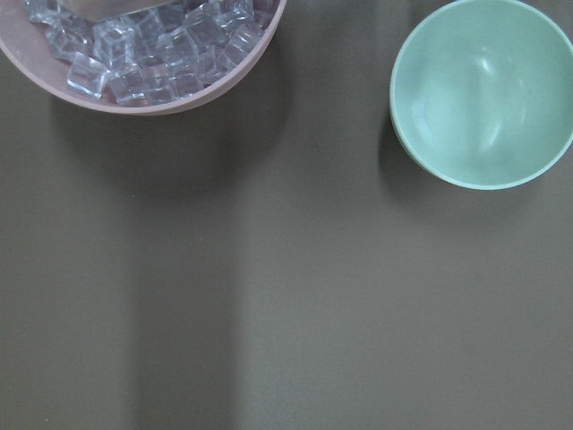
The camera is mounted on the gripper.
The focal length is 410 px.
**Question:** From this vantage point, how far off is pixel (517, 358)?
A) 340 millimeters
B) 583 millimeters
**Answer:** A

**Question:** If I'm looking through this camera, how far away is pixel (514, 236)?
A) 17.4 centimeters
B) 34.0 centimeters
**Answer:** B

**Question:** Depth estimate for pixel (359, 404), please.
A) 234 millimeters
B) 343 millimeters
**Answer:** B

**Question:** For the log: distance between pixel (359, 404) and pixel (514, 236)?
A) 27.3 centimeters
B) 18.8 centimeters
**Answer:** B

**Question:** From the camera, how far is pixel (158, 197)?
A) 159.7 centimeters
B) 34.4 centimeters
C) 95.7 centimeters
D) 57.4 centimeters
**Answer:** B

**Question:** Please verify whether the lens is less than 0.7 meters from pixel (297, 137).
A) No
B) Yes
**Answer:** B

